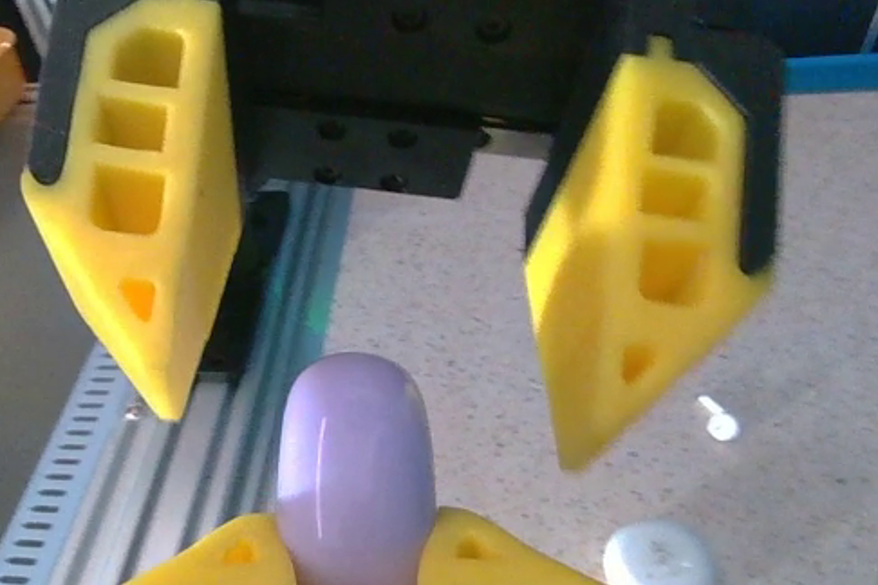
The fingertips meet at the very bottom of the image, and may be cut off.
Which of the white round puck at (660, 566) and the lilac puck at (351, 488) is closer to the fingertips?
the lilac puck
